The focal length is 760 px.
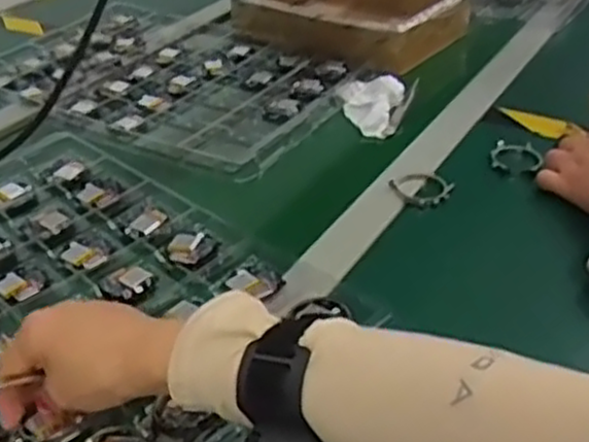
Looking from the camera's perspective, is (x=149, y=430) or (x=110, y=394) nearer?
(x=110, y=394)

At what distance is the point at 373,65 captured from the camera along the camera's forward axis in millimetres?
929

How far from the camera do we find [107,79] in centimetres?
91.7

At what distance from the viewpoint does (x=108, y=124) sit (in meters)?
0.830

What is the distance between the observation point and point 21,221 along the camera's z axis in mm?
668

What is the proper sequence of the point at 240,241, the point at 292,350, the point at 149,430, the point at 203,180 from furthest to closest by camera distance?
the point at 203,180
the point at 240,241
the point at 149,430
the point at 292,350

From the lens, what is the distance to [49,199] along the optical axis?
69.6cm

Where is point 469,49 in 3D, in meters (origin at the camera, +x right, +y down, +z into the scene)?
(0.238, -0.234, 1.050)

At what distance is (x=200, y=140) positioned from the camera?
79.3 centimetres

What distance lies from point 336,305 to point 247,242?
0.109 metres

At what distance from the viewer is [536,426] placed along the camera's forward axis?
0.277 meters

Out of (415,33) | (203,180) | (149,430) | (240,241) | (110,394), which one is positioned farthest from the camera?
(415,33)

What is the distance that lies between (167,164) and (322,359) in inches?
18.05

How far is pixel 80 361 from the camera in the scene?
404mm

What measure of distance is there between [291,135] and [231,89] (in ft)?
0.485

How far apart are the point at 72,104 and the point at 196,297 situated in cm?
38.7

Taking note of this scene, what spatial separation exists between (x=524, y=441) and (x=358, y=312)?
25.6 centimetres

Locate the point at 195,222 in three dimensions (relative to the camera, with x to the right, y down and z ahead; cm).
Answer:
(-8.5, 0.1, 64.9)

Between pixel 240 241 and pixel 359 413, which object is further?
pixel 240 241

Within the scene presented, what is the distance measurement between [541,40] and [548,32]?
14 millimetres

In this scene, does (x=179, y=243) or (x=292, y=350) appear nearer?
(x=292, y=350)

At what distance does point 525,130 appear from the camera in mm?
790

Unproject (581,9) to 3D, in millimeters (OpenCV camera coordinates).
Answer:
(385, -284, 1036)
